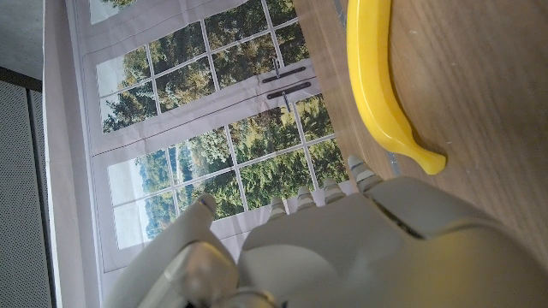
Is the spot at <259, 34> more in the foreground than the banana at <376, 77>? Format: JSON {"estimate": false}
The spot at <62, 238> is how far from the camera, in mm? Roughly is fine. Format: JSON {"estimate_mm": 575}
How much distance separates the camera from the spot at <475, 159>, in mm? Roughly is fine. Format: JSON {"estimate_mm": 128}
